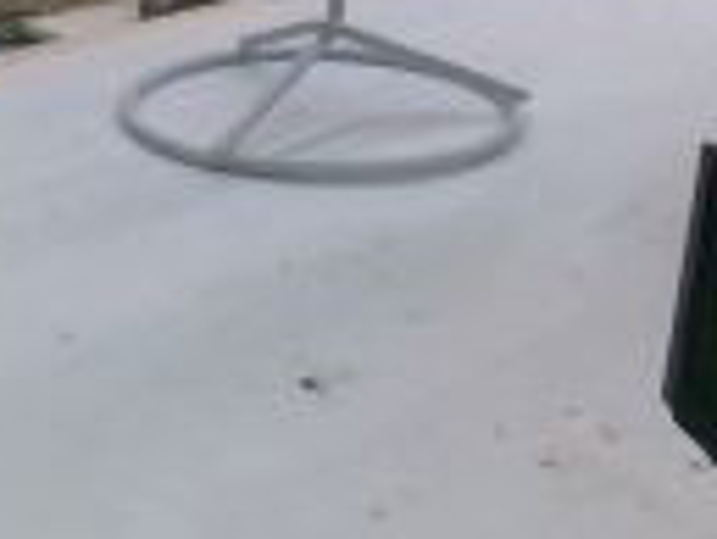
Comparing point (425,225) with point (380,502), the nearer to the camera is point (380,502).
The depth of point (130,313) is 28.0 cm.
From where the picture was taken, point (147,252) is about 31.2 cm away.
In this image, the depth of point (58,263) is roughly 30.2 cm.
